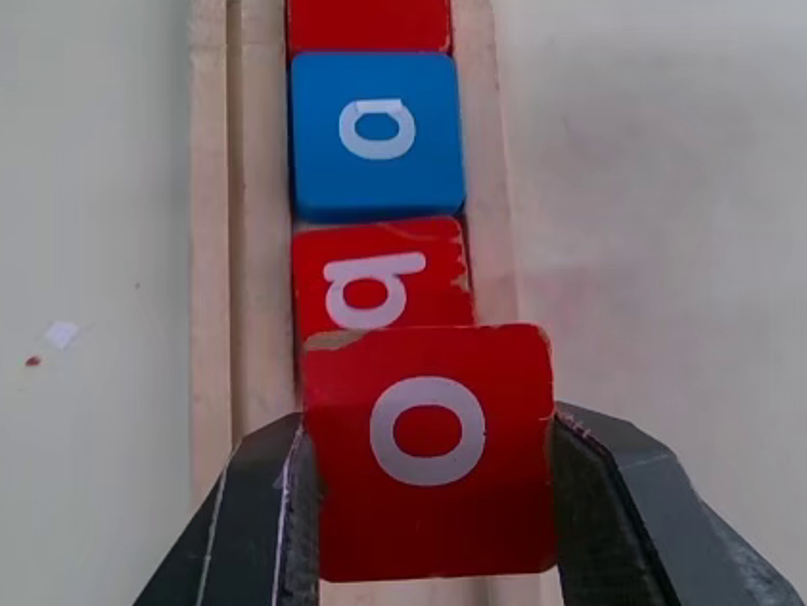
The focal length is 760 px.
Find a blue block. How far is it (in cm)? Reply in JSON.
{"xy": [376, 114], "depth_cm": 13.6}
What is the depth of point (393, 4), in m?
0.14
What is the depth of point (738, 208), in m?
0.14
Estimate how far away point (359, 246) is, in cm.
13.1
